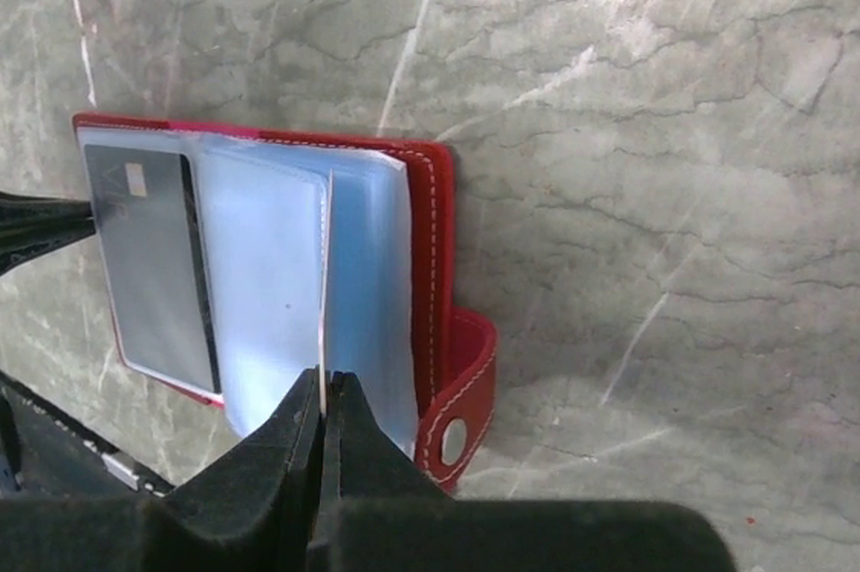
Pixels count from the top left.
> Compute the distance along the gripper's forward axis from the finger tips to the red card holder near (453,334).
approx. 1.8 centimetres
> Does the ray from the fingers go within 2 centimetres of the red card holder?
no
